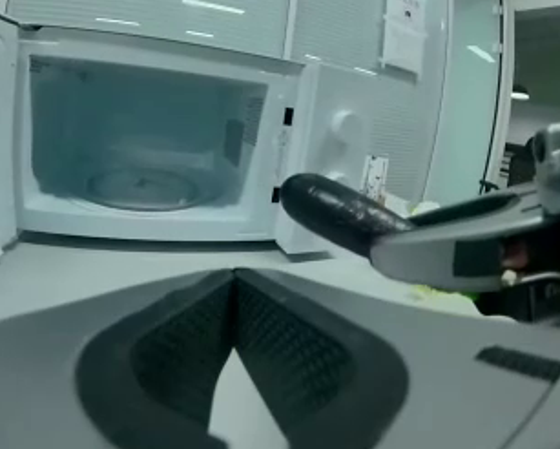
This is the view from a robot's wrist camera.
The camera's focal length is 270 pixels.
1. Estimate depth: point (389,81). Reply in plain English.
The depth of point (389,81) is 1.233 m.
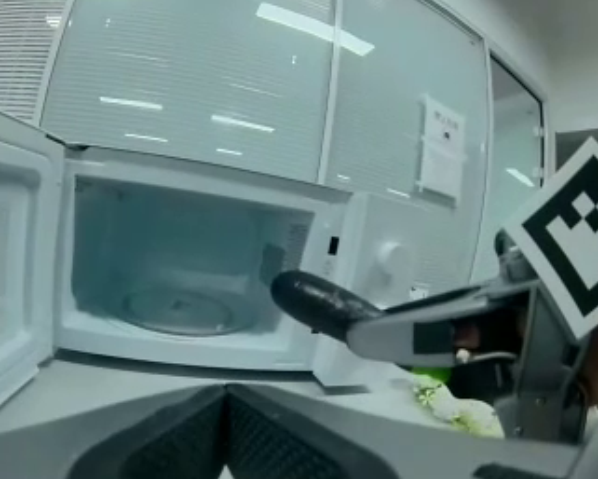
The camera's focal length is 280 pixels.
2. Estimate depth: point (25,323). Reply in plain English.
The depth of point (25,323) is 0.178 m.
